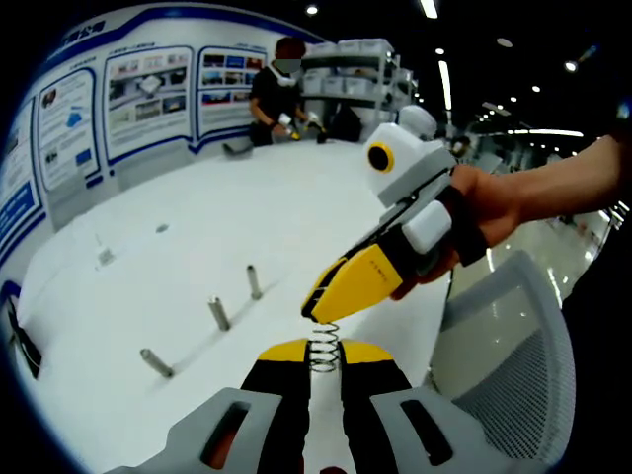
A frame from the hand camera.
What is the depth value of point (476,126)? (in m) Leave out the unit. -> 3.947
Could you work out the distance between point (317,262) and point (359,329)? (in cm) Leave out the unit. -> 14.7
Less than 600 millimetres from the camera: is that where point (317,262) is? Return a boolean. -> true
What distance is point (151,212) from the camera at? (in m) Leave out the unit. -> 0.478
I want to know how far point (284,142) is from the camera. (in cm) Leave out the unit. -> 143.3
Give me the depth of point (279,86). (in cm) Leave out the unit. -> 115.5
